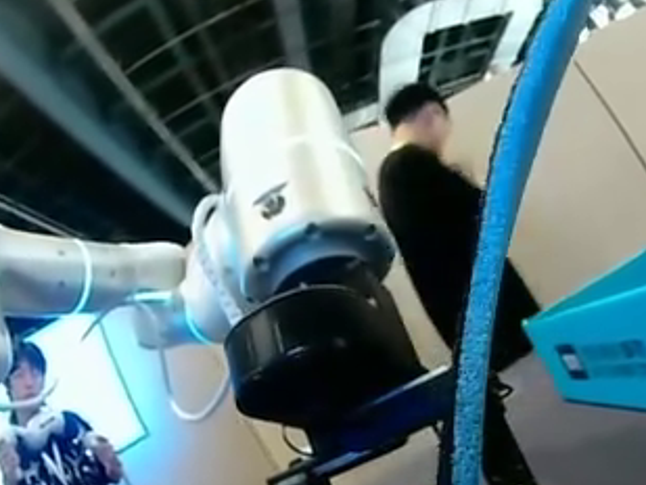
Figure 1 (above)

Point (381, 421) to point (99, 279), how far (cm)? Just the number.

49

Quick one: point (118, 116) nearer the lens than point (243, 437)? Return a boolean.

False

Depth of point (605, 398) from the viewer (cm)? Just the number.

44

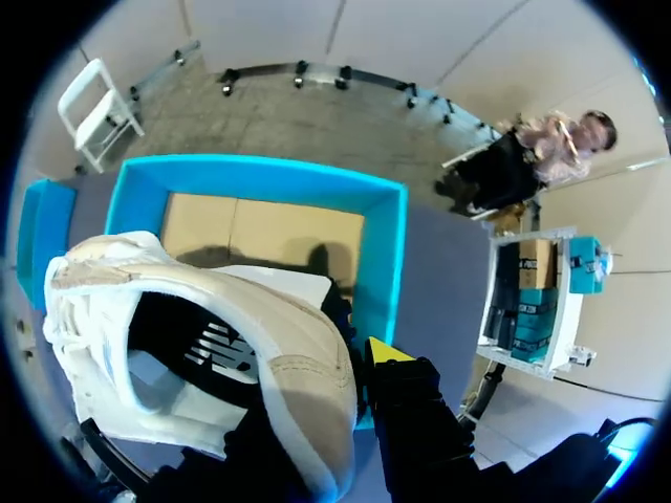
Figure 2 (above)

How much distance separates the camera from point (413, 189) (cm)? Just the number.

130

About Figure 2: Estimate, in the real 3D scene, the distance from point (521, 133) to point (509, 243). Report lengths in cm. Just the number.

70

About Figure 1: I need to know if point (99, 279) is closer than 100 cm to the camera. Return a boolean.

True

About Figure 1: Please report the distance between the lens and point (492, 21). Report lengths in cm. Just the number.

541

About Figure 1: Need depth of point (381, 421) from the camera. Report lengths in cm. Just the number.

20

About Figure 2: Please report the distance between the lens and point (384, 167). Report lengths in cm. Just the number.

126

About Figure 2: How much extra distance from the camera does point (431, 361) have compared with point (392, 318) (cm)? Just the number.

17

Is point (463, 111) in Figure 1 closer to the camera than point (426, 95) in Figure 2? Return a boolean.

False

